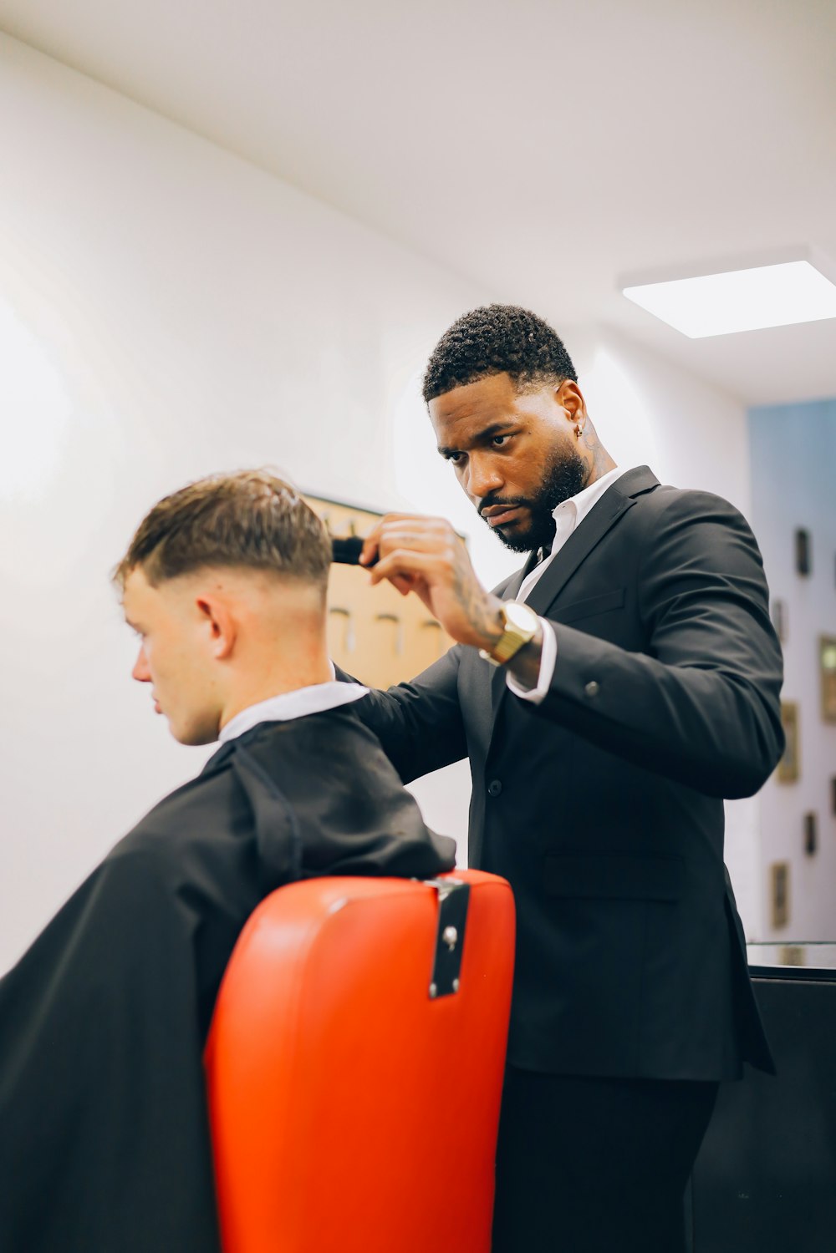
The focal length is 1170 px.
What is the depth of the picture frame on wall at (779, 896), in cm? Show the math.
Edge pixels: (780, 861), (779, 930)
Actual size ≈ 37.9 cm
Apparent size = √((780 − 779)² + (930 − 861)²) = 69 px
Distance from the camera = focal length × actual size / apparent size = 1170 × 37.9 / 69 = 642.7 cm
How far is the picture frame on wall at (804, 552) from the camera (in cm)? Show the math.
Edge pixels: (802, 527), (804, 578)
Actual size ≈ 30.7 cm
Apparent size = √((804 − 802)² + (578 − 527)²) = 51 px
Distance from the camera = focal length × actual size / apparent size = 1170 × 30.7 / 51 = 704.3 cm
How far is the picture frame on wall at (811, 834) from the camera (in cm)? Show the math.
Edge pixels: (810, 812), (811, 856)
Actual size ≈ 26.5 cm
Apparent size = √((811 − 810)² + (856 − 812)²) = 44 px
Distance from the camera = focal length × actual size / apparent size = 1170 × 26.5 / 44 = 704.7 cm
